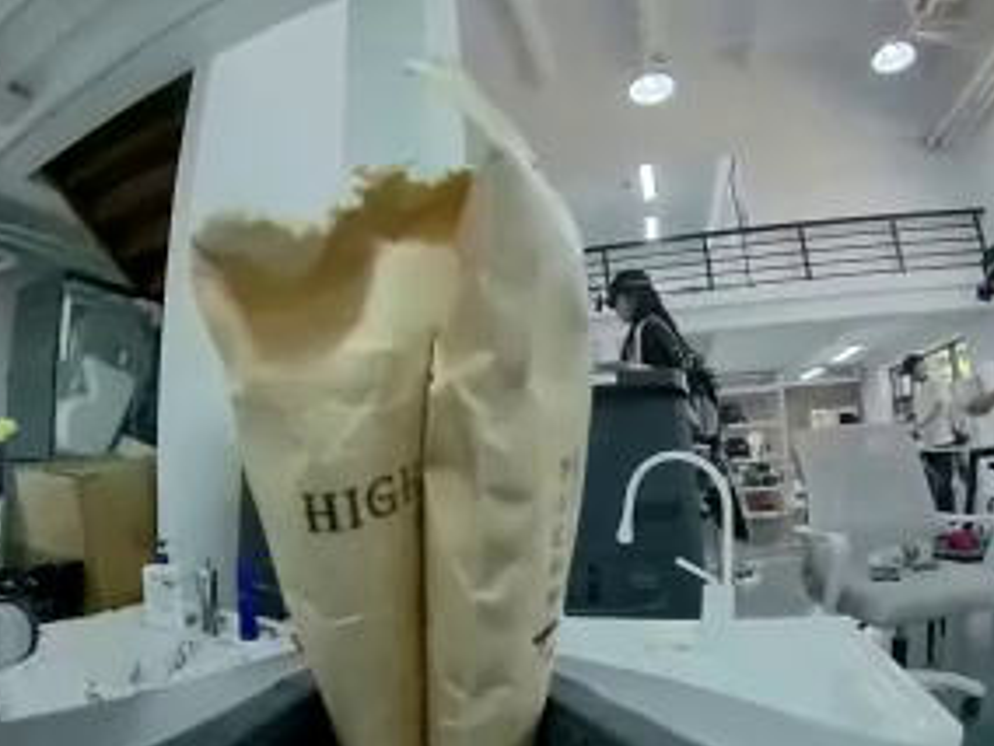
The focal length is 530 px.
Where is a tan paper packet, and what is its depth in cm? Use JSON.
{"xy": [509, 390], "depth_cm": 6.2}
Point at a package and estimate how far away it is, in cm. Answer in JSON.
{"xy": [89, 509], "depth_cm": 141.6}
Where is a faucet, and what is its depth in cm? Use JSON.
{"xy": [719, 604], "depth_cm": 83.8}
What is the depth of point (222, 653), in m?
0.98
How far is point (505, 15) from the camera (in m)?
4.65
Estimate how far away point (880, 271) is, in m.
4.62
